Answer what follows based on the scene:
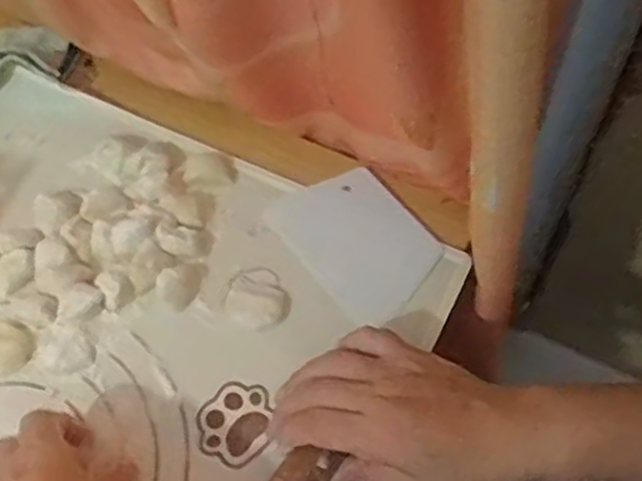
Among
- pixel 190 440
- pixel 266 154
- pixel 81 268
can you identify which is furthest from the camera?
pixel 266 154

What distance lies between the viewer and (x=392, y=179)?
21.48 inches

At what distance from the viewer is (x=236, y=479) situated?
440 millimetres

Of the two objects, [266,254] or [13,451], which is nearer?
[13,451]

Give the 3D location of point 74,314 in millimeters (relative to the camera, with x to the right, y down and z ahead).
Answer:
(-160, 48, 489)

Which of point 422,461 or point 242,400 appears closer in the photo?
point 422,461

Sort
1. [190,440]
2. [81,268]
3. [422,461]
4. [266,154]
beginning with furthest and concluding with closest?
[266,154], [81,268], [190,440], [422,461]

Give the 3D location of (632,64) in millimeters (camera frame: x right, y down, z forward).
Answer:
(271, -154, 632)

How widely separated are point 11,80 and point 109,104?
0.078m

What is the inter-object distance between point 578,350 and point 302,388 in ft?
2.311

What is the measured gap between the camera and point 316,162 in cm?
56.4

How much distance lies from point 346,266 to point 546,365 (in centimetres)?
63.2

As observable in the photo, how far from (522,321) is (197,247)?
62.2 centimetres

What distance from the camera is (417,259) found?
50.1 cm

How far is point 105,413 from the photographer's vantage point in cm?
46.7

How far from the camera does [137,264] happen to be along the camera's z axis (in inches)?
19.42

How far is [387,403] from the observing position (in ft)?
1.298

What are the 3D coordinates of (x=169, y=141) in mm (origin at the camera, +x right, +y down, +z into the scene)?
(-115, -76, 571)

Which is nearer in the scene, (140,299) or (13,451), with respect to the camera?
(13,451)

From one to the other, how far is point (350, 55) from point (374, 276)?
0.508 ft

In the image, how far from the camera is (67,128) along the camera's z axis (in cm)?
57.5

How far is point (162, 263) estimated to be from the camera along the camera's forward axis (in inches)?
19.77

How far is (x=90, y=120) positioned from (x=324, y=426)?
1.029 feet
